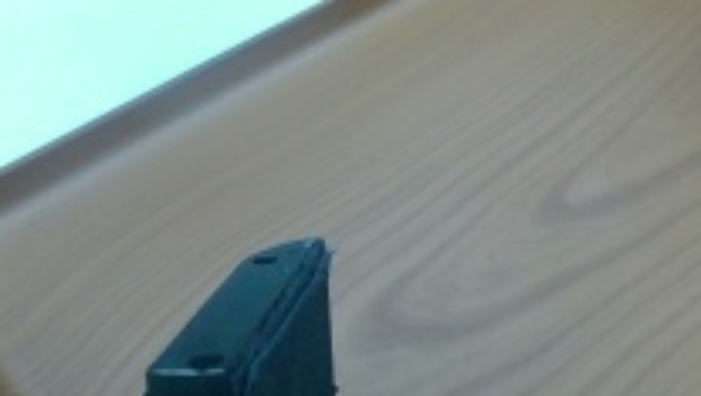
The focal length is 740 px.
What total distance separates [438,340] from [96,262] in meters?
0.109

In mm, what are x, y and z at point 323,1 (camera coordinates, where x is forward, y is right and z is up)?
(293, -9, 75)

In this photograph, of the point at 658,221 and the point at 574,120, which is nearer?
the point at 658,221

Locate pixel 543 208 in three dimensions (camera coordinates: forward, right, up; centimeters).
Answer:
(24.2, 6.5, -0.3)

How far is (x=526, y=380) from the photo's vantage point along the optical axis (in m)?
0.206

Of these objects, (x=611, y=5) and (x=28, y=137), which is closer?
(x=28, y=137)

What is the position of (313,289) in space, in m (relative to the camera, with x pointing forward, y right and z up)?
(0.094, -0.004, -0.012)

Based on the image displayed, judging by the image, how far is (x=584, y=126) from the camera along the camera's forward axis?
26.1cm

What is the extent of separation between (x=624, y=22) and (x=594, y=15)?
0.042ft

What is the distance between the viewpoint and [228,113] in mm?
276

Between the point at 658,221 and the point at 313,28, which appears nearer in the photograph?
the point at 658,221

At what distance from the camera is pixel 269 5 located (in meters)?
0.313

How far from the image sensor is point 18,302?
0.769 feet

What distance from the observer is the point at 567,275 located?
226mm

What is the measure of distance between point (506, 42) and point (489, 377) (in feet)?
0.466

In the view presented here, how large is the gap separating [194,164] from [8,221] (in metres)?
0.059

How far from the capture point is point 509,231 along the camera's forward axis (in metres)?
0.237

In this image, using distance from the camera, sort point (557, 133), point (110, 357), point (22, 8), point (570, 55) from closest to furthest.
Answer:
point (110, 357)
point (557, 133)
point (570, 55)
point (22, 8)

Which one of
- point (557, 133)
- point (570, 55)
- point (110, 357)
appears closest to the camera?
point (110, 357)

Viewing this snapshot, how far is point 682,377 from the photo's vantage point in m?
0.202

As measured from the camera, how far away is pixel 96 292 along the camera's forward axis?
235 mm

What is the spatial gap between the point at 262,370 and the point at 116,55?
245mm

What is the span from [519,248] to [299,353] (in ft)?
0.516
